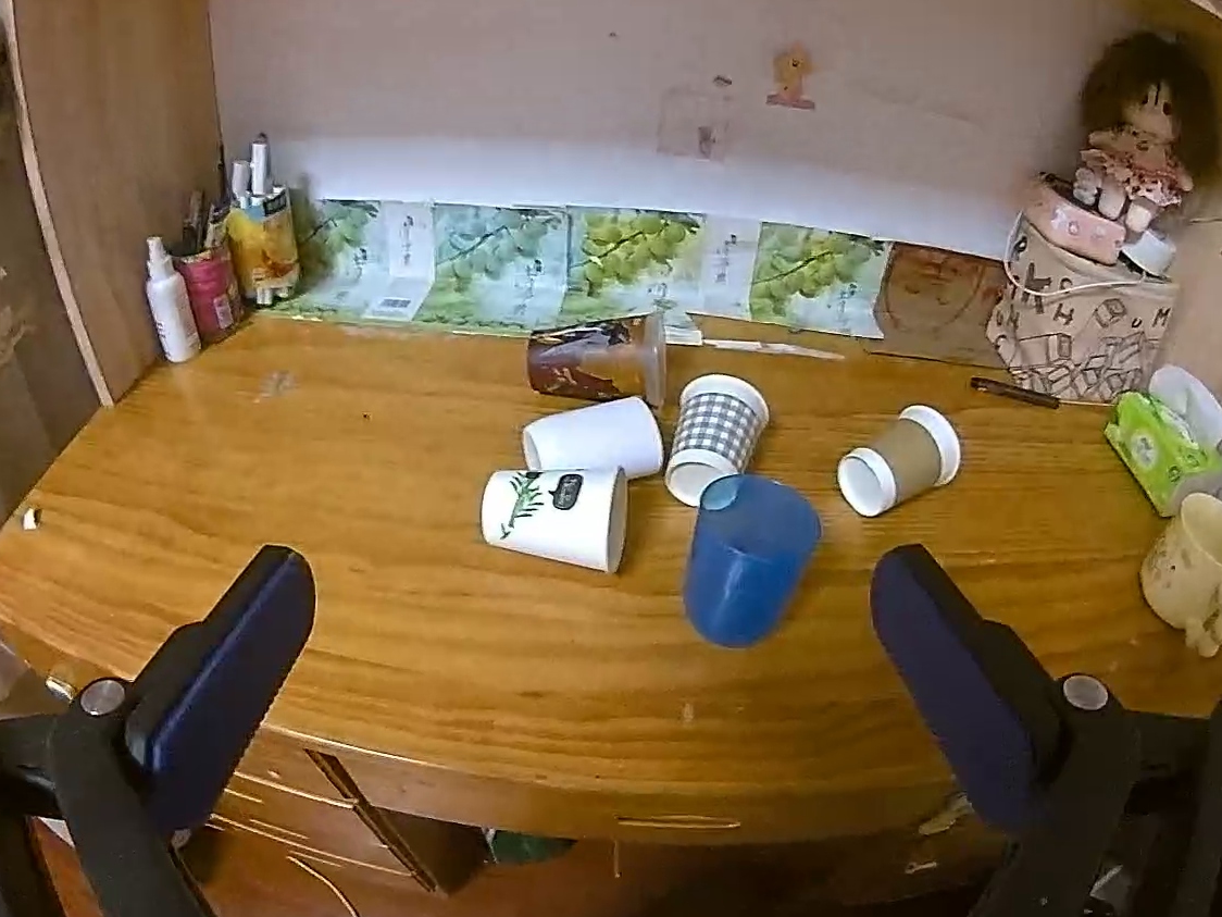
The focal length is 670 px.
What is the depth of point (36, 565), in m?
0.380
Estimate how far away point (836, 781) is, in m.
0.308
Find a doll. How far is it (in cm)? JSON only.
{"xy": [1136, 180], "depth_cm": 50.8}
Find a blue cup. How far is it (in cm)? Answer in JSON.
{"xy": [756, 533], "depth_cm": 34.6}
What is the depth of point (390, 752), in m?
0.319
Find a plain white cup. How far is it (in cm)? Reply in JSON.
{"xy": [605, 435], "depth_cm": 48.4}
